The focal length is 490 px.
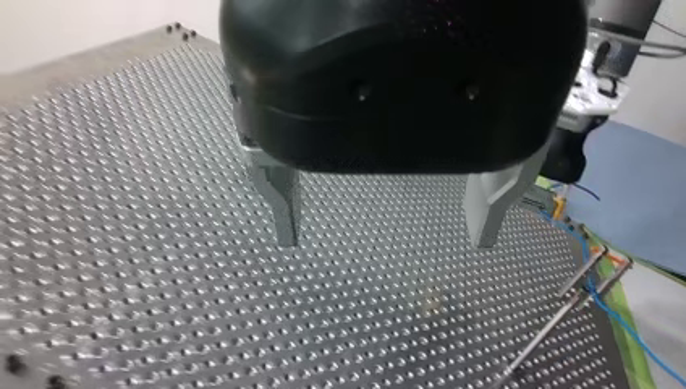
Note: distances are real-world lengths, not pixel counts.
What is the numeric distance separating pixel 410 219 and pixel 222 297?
1.033 ft

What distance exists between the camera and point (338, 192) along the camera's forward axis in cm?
65.2

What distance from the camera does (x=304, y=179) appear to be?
0.641 metres

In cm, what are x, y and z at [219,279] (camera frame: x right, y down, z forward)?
(-11.7, 6.3, 44.4)

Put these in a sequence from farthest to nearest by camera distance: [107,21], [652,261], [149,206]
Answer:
[107,21], [652,261], [149,206]

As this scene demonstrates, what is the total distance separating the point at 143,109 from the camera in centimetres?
61.7

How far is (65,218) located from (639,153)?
3.915ft

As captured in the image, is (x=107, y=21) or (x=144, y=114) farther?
(x=107, y=21)

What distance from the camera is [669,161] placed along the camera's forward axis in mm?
1164

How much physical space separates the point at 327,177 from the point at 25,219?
0.358 meters

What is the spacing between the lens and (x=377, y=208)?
659mm

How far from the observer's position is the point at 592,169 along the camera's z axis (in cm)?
108.2

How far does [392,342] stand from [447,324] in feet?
0.273

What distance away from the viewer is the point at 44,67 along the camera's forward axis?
0.601 m

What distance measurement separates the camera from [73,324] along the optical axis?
1.171 feet

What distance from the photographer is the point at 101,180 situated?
1.595 ft

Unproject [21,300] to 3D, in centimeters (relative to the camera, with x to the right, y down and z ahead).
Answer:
(-23.7, 6.6, 35.7)

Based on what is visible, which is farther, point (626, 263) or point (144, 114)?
point (144, 114)

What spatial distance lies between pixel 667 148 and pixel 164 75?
116.0 cm

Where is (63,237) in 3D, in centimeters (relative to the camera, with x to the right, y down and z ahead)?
(-23.8, 2.3, 41.3)

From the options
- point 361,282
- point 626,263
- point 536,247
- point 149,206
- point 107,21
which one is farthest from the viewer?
point 107,21

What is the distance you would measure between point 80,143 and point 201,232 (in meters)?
0.168

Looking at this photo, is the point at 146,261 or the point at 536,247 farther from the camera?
the point at 536,247
